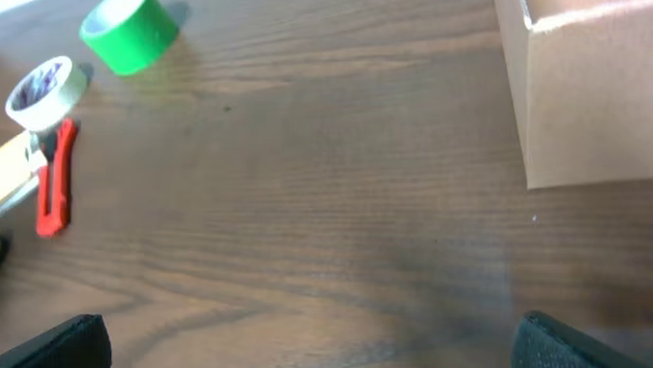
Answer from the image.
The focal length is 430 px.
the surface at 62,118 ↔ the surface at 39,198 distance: 12.1 centimetres
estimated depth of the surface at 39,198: 35.6 centimetres
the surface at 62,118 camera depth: 43.8 centimetres
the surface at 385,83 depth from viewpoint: 29.6 centimetres
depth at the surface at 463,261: 20.8 centimetres
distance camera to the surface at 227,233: 27.0 centimetres
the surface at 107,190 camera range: 34.1 centimetres
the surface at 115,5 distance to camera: 44.7 centimetres
